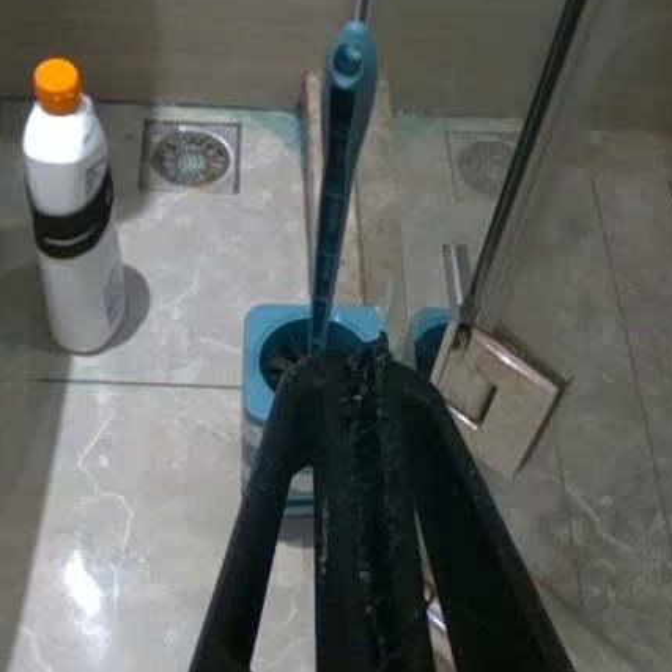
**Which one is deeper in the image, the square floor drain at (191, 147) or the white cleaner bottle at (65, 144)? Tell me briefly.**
The square floor drain is farther.

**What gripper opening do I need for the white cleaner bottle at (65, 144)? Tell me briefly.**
Around 5.6 cm across.

